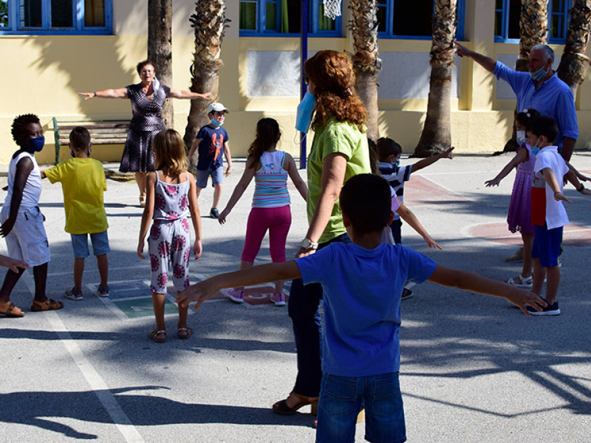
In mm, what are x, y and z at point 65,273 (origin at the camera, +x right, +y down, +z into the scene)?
(-2240, 503, 7928)

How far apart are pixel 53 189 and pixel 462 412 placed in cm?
970

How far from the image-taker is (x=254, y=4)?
17745 mm

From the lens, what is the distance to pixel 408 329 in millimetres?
6314

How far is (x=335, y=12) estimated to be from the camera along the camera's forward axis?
1429 cm

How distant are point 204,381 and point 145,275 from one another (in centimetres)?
284

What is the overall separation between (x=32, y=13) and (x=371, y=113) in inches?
275

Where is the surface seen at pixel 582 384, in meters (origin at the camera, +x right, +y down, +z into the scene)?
(1.81, 1.03, 5.15)

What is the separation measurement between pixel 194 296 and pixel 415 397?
2458mm

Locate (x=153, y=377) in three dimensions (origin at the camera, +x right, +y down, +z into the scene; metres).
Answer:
(-0.91, 1.01, 5.25)

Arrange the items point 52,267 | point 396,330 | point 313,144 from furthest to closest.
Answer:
point 52,267
point 313,144
point 396,330

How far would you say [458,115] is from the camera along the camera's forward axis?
1904 centimetres

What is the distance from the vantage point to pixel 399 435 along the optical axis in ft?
10.7

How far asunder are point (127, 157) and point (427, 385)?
22.7 ft

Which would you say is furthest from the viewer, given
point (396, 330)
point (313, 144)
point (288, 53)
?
point (288, 53)

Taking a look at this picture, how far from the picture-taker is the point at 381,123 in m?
18.4

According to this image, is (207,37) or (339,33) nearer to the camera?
(207,37)

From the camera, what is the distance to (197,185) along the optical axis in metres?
10.8

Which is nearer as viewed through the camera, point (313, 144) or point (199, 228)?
point (313, 144)

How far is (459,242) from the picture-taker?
9457 mm

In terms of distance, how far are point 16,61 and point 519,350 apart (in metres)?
12.6

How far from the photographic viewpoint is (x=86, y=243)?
695 cm

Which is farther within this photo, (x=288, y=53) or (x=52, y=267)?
(x=288, y=53)
